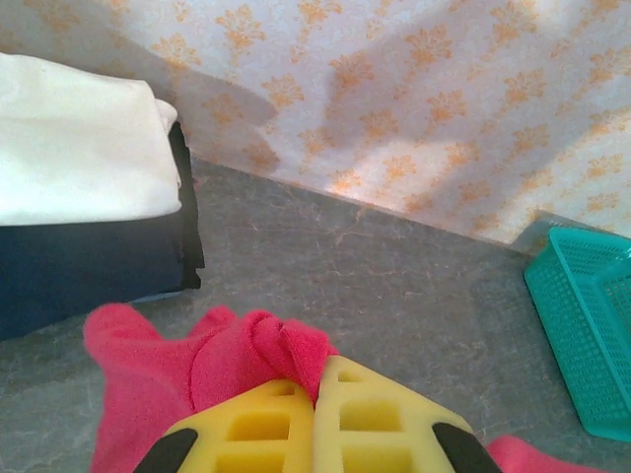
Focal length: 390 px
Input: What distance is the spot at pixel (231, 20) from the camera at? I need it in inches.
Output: 17.6in.
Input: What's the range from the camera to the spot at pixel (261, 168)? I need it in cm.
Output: 64.0cm.
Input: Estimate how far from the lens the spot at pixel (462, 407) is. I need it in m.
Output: 0.545m.
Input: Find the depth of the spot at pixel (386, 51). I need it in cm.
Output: 46.7cm.
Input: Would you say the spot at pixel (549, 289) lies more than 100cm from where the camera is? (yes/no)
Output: No.
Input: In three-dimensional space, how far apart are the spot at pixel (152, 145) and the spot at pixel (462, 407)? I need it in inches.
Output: 20.6in.
